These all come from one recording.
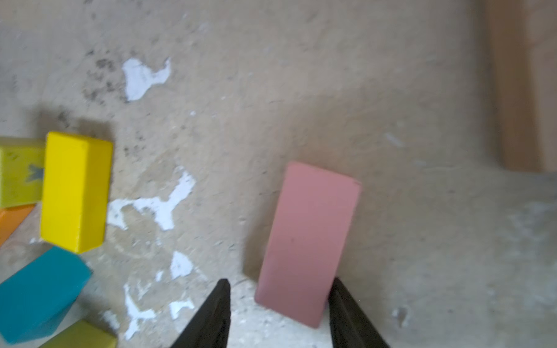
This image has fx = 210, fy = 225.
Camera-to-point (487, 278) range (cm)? Around 8.6 cm
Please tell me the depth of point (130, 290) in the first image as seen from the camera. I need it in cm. Around 12.4 cm
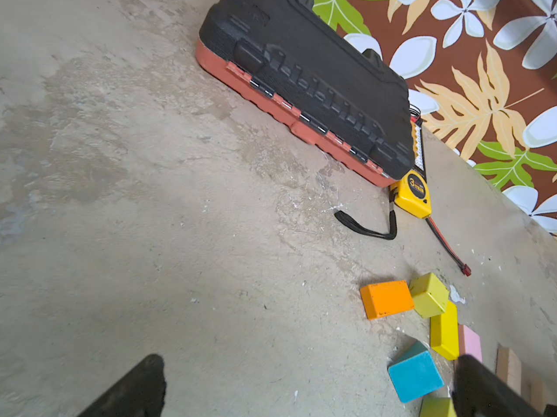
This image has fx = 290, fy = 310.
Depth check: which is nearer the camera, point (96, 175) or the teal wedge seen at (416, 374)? Point (96, 175)
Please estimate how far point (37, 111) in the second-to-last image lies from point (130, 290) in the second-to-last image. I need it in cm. Around 11.9 cm
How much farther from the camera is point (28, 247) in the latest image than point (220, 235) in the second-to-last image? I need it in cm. 7.2 cm
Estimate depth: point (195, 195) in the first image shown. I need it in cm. Around 11.0 cm
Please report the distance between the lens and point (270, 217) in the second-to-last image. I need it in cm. Around 10.3 cm
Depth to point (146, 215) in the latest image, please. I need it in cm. Around 21.9 cm
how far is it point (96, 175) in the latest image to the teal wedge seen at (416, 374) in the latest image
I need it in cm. Around 29.4 cm
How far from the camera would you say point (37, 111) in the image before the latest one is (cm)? Around 12.9 cm
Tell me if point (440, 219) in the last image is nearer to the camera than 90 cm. Yes
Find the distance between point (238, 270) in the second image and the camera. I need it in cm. Around 23.3 cm
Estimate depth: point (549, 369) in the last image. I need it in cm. Around 39.0 cm
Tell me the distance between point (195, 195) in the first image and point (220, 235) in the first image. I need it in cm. Around 2.4 cm
